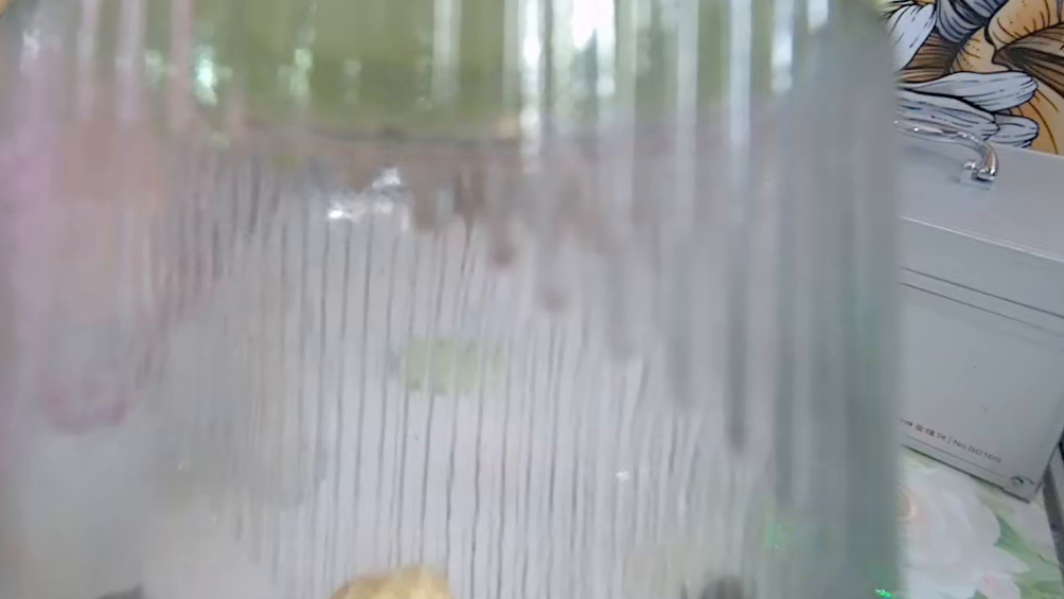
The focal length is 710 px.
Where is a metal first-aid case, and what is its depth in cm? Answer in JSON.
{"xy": [1016, 225], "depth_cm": 43.6}
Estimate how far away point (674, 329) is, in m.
0.071
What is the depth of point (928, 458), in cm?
50.0
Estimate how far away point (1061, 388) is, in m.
0.429
